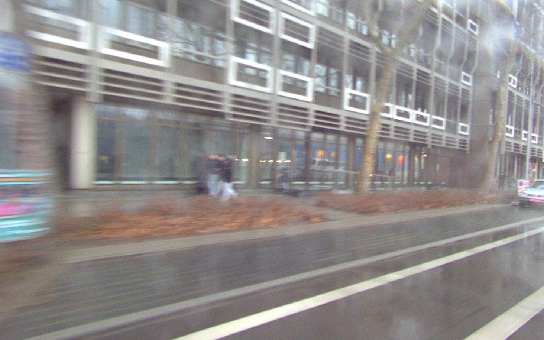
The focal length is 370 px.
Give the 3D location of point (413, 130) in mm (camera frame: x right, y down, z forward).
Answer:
(9415, -2554, 24634)

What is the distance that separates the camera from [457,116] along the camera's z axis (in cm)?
3188

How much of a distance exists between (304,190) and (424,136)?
517 inches

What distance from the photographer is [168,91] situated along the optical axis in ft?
43.5

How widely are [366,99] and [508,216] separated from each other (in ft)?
38.2

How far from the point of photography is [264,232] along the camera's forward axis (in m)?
8.08

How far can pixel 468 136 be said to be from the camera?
3069 cm

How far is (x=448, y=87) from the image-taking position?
2785cm

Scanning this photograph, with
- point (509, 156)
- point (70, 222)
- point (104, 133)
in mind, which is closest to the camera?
point (70, 222)

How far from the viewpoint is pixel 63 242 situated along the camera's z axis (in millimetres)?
6149

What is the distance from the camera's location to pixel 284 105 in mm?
18180

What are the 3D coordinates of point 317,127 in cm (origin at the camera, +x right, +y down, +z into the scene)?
(248, -219, 1993)

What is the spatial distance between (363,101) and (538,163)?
90.3 feet

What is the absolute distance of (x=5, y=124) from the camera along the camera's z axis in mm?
17564

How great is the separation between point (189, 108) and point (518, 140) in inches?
1168

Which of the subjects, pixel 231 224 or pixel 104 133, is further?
pixel 104 133

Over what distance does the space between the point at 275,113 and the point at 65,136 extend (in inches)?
325

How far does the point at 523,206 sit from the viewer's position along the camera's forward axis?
695 inches

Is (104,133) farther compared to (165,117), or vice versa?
(104,133)

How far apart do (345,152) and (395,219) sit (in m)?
11.8

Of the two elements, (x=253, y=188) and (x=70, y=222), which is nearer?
(x=70, y=222)

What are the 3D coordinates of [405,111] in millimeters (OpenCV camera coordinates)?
(9400, -3981, 26019)

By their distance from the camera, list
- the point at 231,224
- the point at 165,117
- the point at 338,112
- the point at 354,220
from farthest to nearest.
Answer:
the point at 338,112
the point at 165,117
the point at 354,220
the point at 231,224
